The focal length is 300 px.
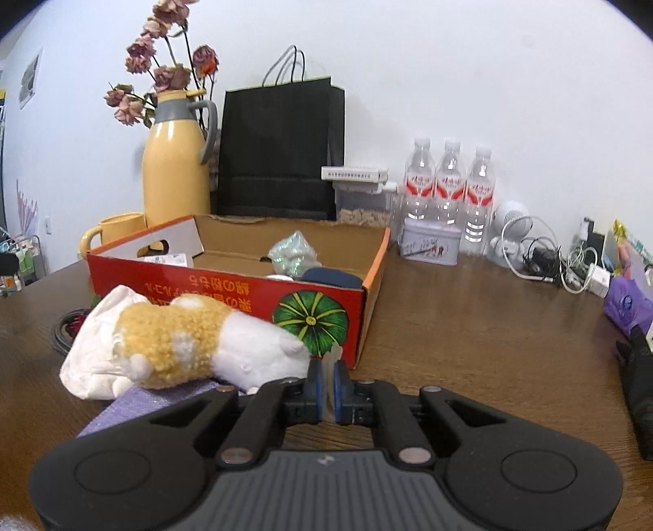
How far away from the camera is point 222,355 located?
0.623 ft

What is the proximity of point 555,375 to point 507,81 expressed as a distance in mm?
594

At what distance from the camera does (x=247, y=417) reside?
0.235ft

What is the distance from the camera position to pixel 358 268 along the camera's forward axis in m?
0.440

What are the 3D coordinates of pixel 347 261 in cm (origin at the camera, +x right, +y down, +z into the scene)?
(3.0, -4.9, 43.9)

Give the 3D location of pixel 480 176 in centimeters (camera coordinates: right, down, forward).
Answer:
(30.4, -23.4, 51.4)

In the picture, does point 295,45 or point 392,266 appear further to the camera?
point 295,45

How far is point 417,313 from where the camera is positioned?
0.333 m

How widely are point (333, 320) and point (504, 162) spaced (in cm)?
55.8

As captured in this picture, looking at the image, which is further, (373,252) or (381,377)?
(373,252)

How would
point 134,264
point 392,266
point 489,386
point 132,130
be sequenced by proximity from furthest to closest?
1. point 132,130
2. point 392,266
3. point 134,264
4. point 489,386

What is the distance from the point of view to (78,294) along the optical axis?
1.108ft

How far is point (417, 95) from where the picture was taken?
0.516m

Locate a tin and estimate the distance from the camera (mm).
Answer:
[431,241], 502 mm

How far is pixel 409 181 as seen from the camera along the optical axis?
0.549m

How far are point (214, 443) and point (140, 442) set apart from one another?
2.0 cm

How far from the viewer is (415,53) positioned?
1.553 feet

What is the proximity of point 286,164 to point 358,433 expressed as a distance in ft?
1.673

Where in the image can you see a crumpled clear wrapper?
(293, 253)
